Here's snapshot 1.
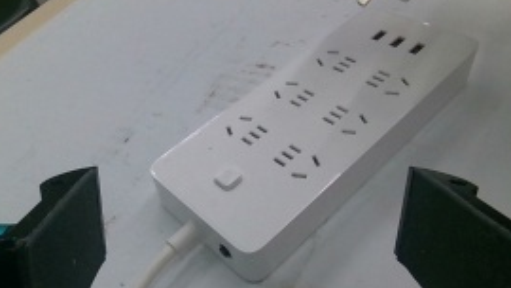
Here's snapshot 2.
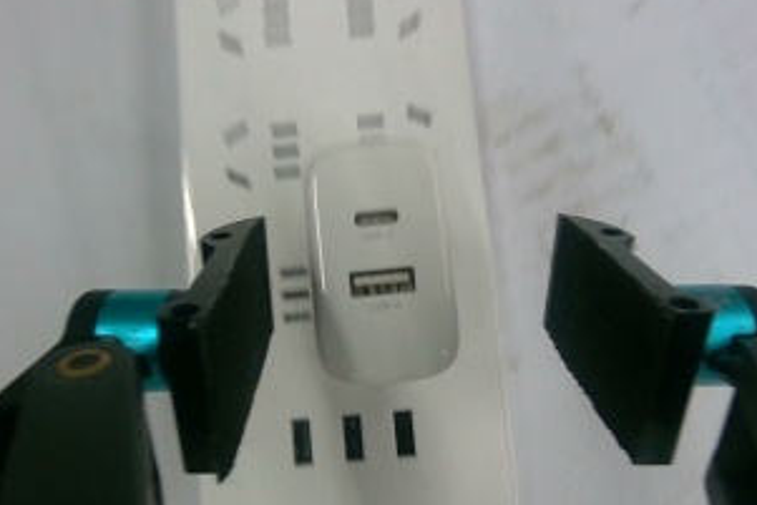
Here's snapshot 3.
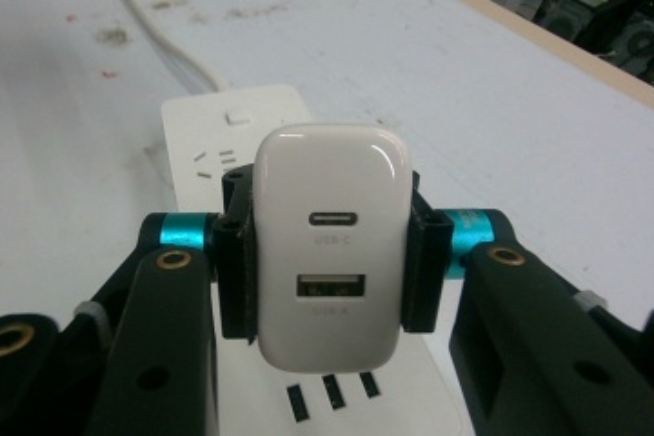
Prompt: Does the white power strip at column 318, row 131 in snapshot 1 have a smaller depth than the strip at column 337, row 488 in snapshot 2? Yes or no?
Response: no

